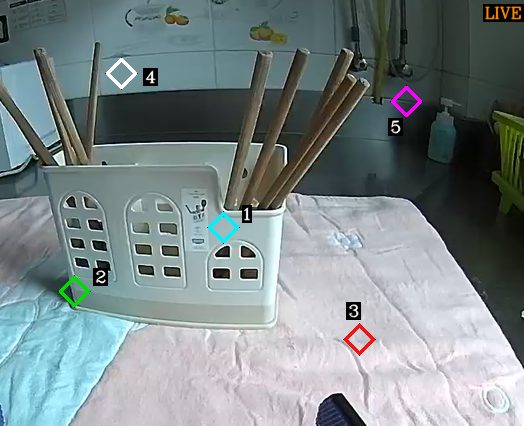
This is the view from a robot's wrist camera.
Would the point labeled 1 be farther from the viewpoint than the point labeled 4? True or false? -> False
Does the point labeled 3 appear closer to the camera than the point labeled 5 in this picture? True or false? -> True
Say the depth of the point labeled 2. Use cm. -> 35.0 centimeters
